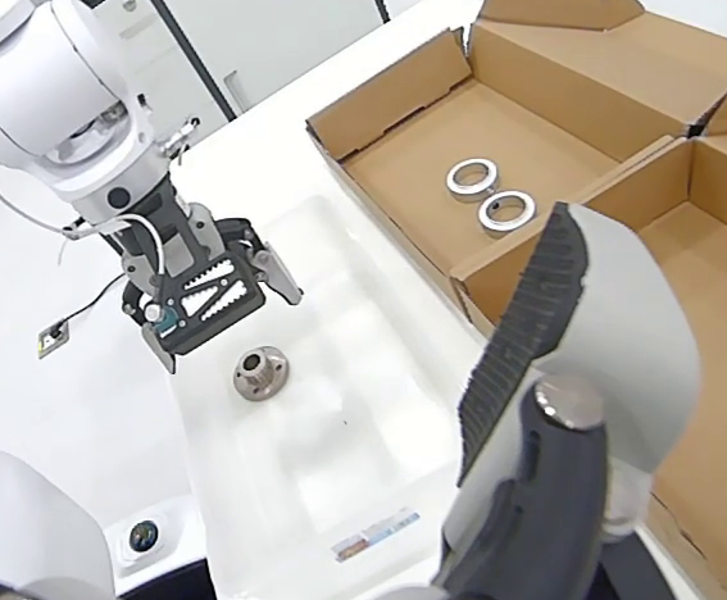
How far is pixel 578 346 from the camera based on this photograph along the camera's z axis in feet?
0.291

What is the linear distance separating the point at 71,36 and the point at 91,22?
0.021 m

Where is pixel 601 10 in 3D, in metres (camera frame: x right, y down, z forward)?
(0.304, -0.370, 0.812)

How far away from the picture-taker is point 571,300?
0.093 m

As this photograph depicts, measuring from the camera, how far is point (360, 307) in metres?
0.609

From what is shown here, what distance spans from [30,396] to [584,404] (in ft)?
6.970

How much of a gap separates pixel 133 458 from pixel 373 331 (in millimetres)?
1208

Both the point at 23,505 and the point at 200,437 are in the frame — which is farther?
the point at 200,437

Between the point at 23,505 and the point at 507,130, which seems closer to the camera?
the point at 23,505

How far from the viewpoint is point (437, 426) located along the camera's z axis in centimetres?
51.0

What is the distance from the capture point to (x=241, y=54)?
101.6cm

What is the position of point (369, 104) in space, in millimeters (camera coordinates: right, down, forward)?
(1, -228, 725)

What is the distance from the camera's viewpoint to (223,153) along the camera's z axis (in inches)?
34.58

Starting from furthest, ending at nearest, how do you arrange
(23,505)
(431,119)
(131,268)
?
(431,119)
(23,505)
(131,268)

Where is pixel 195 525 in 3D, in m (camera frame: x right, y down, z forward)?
(-0.159, 0.208, 0.564)

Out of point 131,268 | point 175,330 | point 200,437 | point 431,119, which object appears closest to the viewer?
point 175,330

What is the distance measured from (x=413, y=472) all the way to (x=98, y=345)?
1668 millimetres

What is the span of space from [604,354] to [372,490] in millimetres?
434

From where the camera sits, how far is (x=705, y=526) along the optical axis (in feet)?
1.366

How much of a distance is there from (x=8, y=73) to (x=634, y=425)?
1.203ft

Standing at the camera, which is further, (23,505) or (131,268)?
(23,505)

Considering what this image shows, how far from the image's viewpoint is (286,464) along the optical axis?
1.756 feet

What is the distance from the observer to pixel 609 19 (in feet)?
2.697
